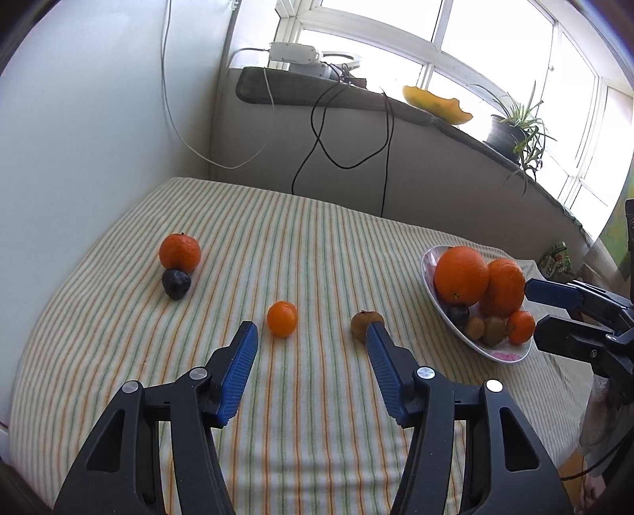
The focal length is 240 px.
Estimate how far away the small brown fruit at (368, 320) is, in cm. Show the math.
Physical size ≈ 2.6 cm
Edge pixels: (353, 335), (377, 312)
Size in pixels = √((377 - 353)² + (335 - 312)²) = 33 px
Depth = focal length × physical size / size in pixels = 240 × 2.6 / 33 = 18.9 cm
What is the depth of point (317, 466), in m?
0.107
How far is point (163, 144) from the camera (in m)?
0.282
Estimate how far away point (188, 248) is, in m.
0.184
